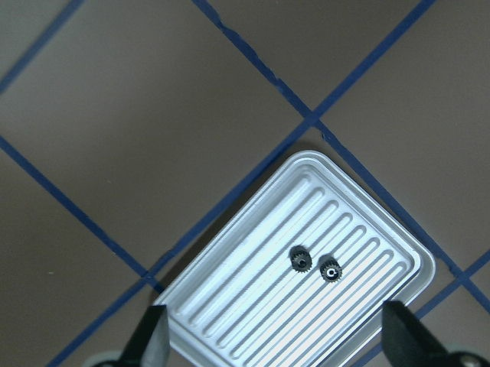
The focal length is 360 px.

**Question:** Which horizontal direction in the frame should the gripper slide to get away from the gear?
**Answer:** Left.

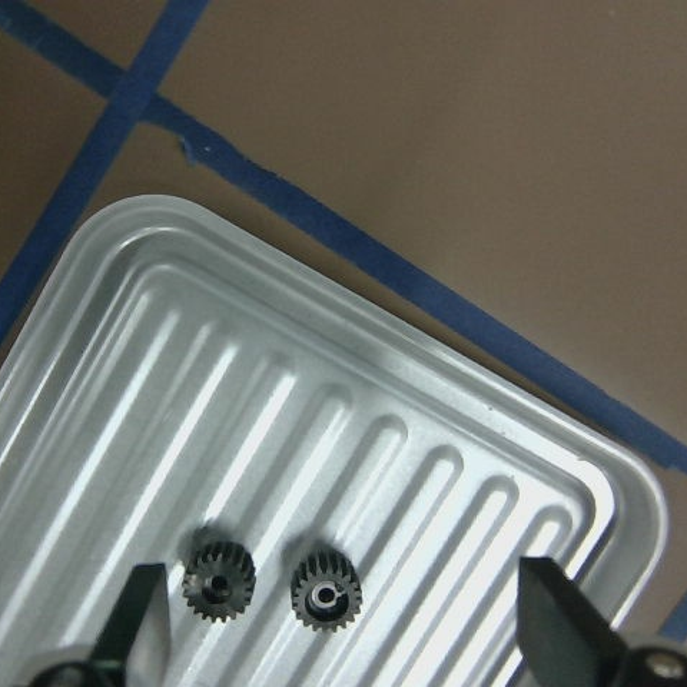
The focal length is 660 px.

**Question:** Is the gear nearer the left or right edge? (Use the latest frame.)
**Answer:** Left.

